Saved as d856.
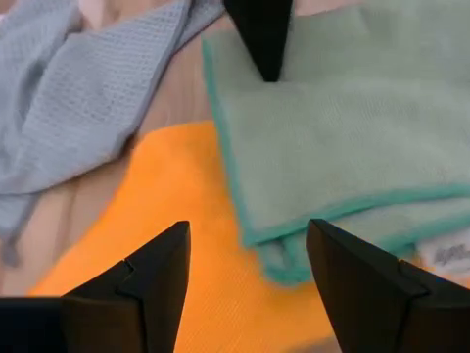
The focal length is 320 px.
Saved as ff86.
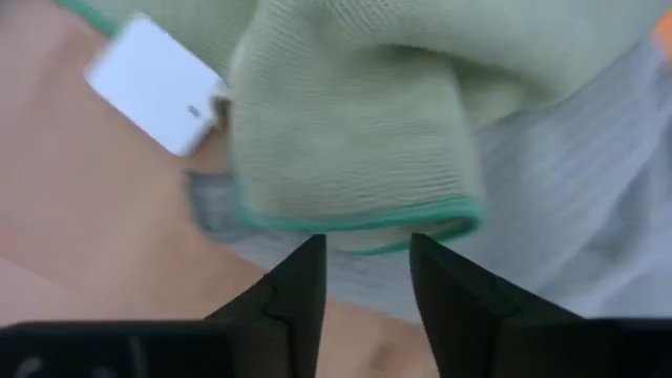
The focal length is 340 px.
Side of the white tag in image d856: right.
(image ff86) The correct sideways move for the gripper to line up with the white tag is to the left.
